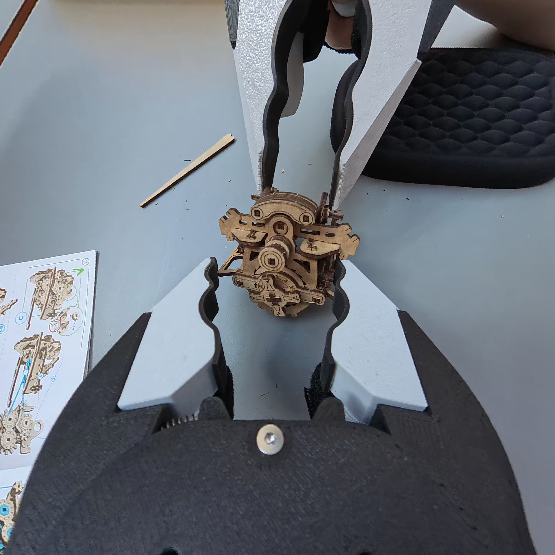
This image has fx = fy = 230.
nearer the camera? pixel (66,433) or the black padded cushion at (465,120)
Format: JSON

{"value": "pixel (66,433)"}

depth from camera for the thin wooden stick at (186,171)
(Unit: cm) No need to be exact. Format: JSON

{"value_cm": 21}

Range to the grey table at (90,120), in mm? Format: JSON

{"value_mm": 237}

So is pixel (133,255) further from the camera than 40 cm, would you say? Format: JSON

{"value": false}

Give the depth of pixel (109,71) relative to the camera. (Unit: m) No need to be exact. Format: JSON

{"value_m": 0.25}

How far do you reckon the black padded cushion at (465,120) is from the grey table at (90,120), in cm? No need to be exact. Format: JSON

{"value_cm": 34}

